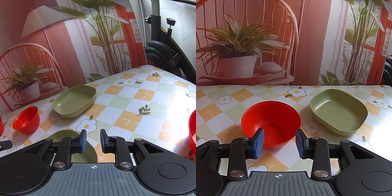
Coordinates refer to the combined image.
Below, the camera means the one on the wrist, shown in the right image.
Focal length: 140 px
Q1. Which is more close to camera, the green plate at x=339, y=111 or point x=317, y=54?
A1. The green plate at x=339, y=111.

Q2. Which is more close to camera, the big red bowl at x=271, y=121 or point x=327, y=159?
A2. Point x=327, y=159.

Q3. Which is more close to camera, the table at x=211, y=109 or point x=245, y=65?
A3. The table at x=211, y=109.

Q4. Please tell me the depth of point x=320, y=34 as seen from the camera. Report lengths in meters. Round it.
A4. It's 0.50m away.

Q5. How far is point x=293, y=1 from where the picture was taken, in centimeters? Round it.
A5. The depth is 39cm.

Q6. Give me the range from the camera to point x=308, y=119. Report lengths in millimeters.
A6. Roughly 359mm.

